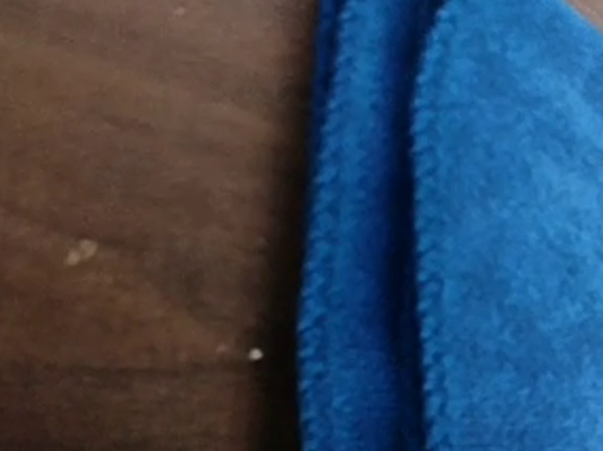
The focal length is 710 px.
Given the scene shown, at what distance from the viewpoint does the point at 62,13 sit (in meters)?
0.101

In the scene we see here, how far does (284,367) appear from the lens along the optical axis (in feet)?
0.337

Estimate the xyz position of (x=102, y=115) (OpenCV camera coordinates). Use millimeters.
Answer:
(-29, -16, 100)

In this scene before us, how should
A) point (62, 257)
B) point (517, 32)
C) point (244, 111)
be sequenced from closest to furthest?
point (62, 257), point (244, 111), point (517, 32)

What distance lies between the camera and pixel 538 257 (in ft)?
0.399

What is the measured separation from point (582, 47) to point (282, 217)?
0.084 metres

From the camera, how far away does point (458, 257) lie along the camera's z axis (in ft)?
0.368

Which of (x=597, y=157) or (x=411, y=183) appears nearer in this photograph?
(x=411, y=183)

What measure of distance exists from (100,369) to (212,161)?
1.38 inches

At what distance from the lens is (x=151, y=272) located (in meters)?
0.097

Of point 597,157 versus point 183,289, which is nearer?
point 183,289

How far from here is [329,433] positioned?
0.312 feet

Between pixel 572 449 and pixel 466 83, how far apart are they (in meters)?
0.067

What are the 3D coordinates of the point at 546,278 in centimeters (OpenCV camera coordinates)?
(4.4, 0.9, 12.1)

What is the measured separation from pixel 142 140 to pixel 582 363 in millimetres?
83

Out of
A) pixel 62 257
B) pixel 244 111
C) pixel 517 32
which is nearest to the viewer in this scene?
pixel 62 257

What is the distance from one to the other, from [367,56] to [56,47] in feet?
0.167

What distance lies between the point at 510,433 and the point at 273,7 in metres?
0.082

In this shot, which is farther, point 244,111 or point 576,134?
point 576,134

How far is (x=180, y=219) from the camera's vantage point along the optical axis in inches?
4.00

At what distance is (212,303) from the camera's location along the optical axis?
0.100 m

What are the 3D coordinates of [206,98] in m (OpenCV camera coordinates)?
(-0.015, -0.020, 0.109)

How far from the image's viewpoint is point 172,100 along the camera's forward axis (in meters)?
0.106
